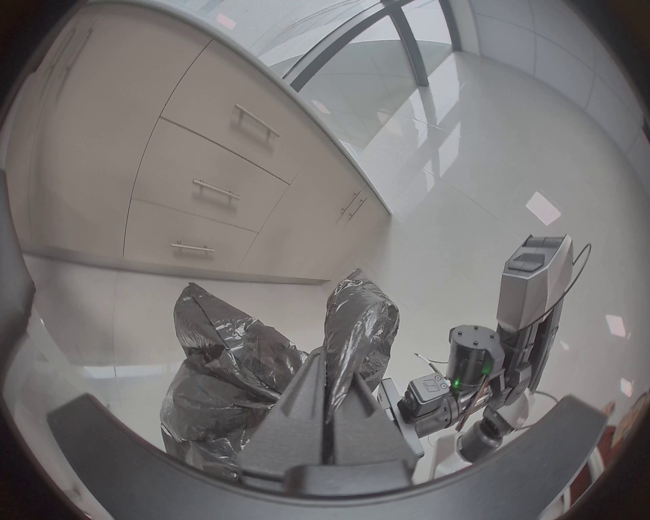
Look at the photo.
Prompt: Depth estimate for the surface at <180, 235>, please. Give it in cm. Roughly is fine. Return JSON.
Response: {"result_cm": 47}

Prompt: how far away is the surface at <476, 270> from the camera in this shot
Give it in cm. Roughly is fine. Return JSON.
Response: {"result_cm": 80}

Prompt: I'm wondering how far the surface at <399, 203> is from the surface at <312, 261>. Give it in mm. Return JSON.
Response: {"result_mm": 722}

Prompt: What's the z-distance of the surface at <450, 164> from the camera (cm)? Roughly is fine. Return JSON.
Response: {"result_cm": 93}

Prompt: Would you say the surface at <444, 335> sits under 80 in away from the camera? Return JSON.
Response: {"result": true}

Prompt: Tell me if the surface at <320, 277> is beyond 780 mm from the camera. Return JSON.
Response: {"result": true}

